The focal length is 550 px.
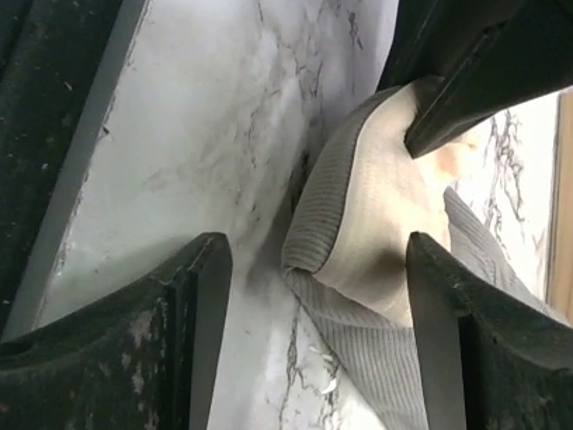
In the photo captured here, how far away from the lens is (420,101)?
0.562 ft

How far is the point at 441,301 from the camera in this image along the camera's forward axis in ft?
0.328

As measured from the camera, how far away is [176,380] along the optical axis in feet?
0.353

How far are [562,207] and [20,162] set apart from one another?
0.290m

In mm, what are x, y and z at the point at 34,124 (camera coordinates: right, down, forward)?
(-58, -21, 132)

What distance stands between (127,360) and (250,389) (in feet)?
0.288

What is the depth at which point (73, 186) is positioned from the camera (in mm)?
134

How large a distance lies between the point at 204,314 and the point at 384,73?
96 mm

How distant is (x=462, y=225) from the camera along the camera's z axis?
0.748 feet

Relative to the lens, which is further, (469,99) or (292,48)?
(292,48)

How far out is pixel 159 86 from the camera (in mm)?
148

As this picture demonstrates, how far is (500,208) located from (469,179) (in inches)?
1.32

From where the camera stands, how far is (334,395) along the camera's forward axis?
18.9 centimetres

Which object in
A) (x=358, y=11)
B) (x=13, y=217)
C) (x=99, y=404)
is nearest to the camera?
(x=99, y=404)

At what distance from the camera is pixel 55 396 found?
65 millimetres

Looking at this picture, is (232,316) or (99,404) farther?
(232,316)

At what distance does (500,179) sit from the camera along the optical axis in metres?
0.275

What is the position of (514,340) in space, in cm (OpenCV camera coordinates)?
(3.2, 1.7, 7.5)

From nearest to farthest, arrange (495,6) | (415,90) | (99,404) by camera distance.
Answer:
1. (99,404)
2. (495,6)
3. (415,90)

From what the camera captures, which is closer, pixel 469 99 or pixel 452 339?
pixel 452 339

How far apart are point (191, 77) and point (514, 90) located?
8.6 centimetres

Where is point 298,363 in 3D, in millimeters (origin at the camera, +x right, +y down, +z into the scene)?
(4, 47, 179)
